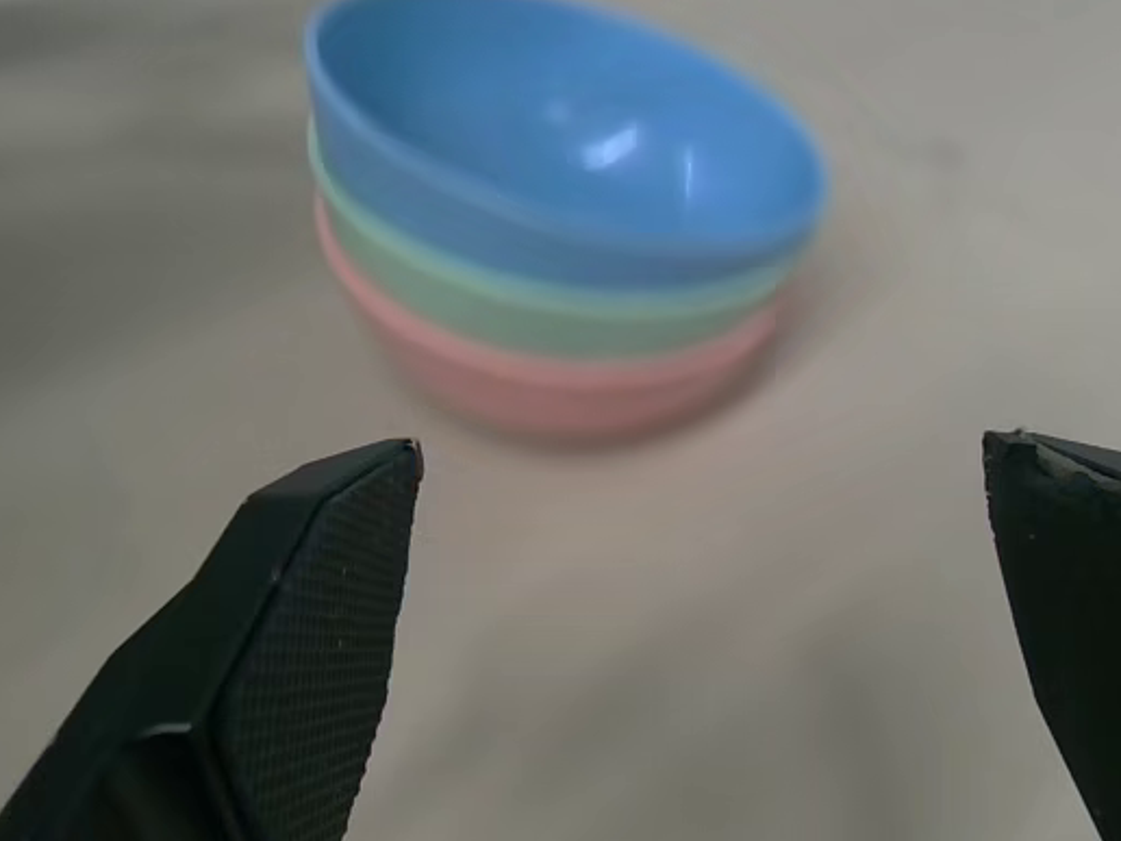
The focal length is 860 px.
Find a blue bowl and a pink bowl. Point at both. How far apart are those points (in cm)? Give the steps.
Blue bowl: at (696, 181), depth ~ 27.5 cm
Pink bowl: at (528, 394), depth ~ 21.2 cm
Difference in the image plane ~ 8.1 cm
Depth difference = 27.5 - 21.2 = 6.3 cm
Straight-line distance = sqrt(difference in the image plane**2 + depth difference**2) = sqrt(8.1**2 + 6.3**2) = 10.3 cm
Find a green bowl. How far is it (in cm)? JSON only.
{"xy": [522, 316], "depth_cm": 19.5}
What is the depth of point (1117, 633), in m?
0.07
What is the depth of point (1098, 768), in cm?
7.6
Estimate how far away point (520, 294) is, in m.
0.19
